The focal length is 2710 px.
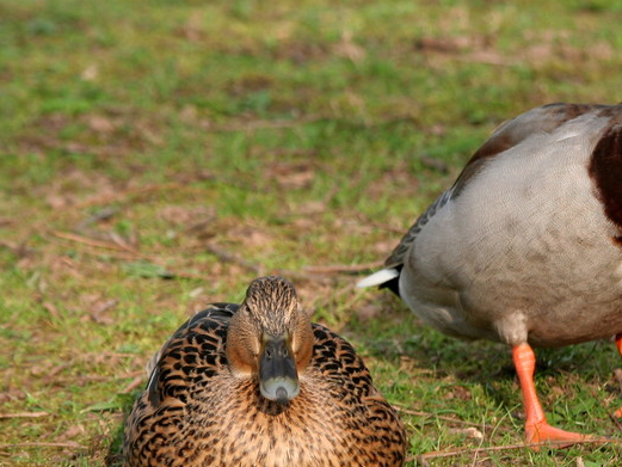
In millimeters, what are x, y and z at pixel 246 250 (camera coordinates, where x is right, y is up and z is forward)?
(-257, -67, 10818)

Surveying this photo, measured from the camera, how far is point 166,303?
32.9 feet

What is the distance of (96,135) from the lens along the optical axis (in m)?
13.3

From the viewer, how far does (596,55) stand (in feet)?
48.0

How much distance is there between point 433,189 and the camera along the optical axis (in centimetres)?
1182

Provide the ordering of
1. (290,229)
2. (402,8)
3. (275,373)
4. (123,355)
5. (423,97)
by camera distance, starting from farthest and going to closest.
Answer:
(402,8) > (423,97) > (290,229) > (123,355) > (275,373)

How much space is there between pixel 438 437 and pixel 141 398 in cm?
102

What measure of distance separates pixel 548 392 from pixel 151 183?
3.71 meters

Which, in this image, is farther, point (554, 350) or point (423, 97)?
point (423, 97)

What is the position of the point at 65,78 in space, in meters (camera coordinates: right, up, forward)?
(-1.34, 0.84, 14.72)

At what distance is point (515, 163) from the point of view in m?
7.76

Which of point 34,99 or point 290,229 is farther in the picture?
point 34,99

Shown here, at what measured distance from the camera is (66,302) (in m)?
10.0

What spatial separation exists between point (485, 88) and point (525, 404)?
5915 millimetres

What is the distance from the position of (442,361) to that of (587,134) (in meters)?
1.85

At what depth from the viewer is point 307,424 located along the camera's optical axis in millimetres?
6565

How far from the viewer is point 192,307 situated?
9.97 m

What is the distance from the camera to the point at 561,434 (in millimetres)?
7897

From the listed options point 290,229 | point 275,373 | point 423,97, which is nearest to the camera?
point 275,373

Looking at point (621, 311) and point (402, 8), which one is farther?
point (402, 8)

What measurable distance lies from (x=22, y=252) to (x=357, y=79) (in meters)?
3.99

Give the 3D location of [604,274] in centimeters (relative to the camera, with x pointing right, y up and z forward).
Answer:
(80, -11, 745)

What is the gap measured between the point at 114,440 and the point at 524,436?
122 cm
